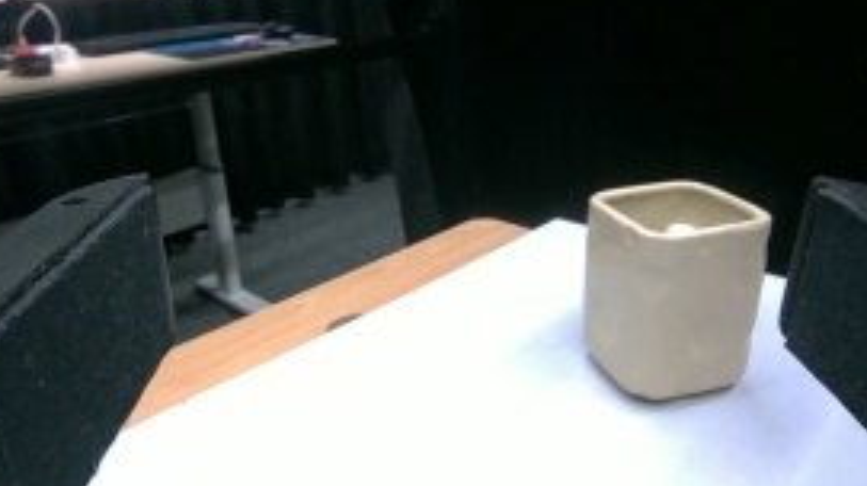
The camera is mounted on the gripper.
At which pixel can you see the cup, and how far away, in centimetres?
[676, 286], 37.0 centimetres
